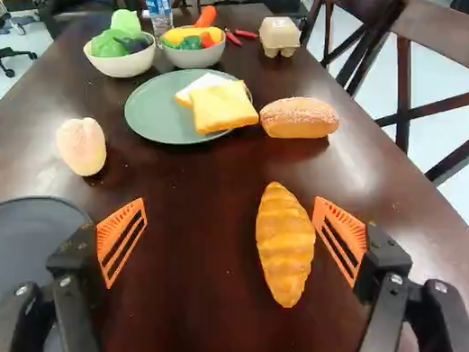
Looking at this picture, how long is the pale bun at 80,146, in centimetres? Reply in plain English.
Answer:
End to end, the pale bun at 80,146 spans about 9.2 cm.
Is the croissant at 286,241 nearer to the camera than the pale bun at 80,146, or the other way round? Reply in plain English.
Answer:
Between the pale bun at 80,146 and the croissant at 286,241, the lens is nearest to the croissant.
